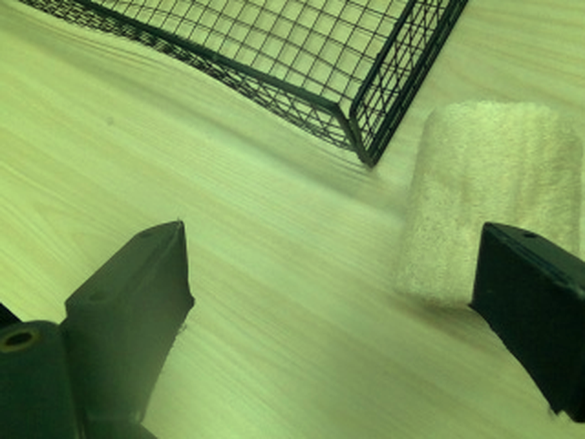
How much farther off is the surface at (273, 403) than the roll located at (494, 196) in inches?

3 in

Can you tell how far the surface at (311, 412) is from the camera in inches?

8 in

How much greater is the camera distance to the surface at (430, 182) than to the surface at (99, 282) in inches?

3 in

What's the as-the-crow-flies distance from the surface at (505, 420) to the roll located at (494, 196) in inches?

4 in

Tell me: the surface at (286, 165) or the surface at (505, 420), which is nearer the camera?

the surface at (505, 420)

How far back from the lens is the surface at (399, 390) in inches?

8 in

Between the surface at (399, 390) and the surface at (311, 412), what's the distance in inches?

2 in

